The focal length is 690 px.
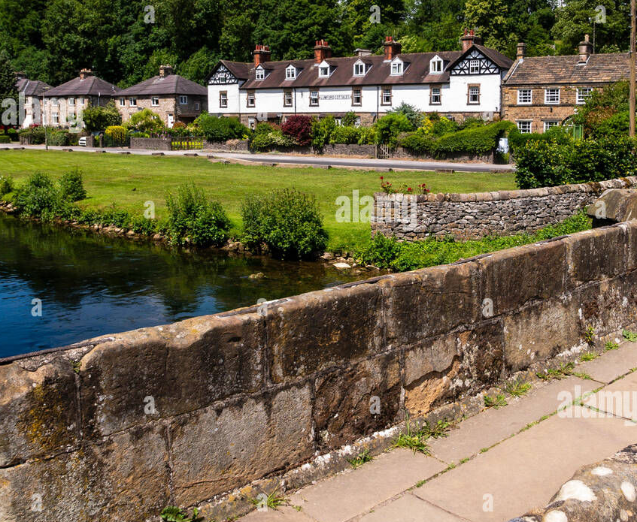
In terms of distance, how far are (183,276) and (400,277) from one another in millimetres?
15170

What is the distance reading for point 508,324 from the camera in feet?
18.7

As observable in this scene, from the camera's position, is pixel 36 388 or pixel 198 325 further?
pixel 198 325

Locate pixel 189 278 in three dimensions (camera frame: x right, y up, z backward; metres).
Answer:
(-3.52, -0.47, -19.24)

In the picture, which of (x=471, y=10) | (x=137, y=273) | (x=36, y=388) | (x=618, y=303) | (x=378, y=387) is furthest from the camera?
(x=471, y=10)

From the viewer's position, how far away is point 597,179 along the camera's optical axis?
2076 cm

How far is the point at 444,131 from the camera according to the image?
1881 inches

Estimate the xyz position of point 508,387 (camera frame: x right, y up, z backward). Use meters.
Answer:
(1.60, -1.07, -5.68)

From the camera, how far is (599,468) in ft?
7.98

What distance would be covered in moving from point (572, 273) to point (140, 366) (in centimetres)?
424

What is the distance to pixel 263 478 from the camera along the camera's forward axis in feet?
13.6

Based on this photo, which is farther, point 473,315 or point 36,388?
point 473,315

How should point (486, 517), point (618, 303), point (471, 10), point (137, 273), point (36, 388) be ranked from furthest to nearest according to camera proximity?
point (471, 10), point (137, 273), point (618, 303), point (486, 517), point (36, 388)

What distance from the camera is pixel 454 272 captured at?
17.0 feet

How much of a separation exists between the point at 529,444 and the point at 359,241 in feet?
51.4

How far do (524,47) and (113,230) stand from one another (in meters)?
42.0

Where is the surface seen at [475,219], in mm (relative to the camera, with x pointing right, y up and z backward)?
(4484, 1179, -19279)

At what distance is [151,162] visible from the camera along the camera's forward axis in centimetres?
4390

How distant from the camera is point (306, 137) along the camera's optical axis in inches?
2018

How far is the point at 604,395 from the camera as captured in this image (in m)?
5.53

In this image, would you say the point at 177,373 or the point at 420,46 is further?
the point at 420,46

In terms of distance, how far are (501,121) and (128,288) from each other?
110 ft

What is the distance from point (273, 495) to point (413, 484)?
2.85 feet
